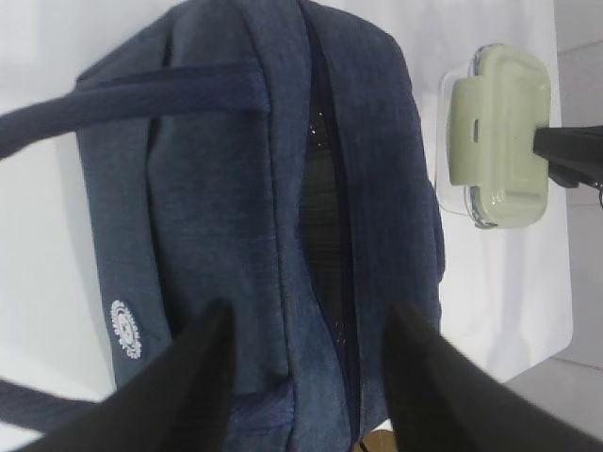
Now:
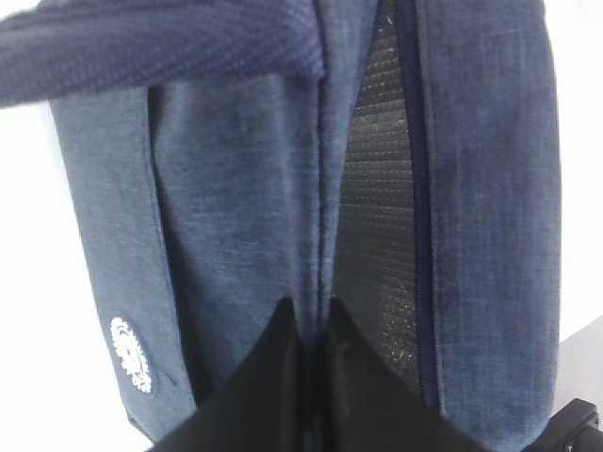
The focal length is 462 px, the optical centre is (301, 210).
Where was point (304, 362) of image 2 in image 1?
on the gripper
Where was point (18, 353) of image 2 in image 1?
[40, 300]
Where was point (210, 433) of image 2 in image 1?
on the gripper
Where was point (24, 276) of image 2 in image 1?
[49, 239]
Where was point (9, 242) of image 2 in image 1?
[41, 211]
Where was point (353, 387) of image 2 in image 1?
on the gripper
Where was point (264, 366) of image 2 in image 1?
on the gripper
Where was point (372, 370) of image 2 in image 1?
on the gripper
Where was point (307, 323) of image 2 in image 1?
on the gripper
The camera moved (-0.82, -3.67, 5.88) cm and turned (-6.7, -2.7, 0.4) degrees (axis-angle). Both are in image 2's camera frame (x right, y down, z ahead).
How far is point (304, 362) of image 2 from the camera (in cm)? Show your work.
Match in image 1: it moves with the camera, so can't triangulate
Depth by eye ≈ 9.4 cm
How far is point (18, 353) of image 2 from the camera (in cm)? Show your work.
Match in image 1: (40, 300)
Lens distortion: small
With the camera's turn undone = (40, 300) rotated by (6.7, 2.7, -0.4) degrees = (72, 245)
Disparity in y = 245 − 353 = -108 px
Pixels from centre = 245 − 210 = 35 px
Depth = (focal length × move down − pixels from centre × move ahead) ÷ disparity = (462 × (-3.67) − 35 × 5.88) ÷ (-108) = (-1695.54 − 205.8) ÷ (-108) = -1901.34 ÷ (-108) = 17.6 cm
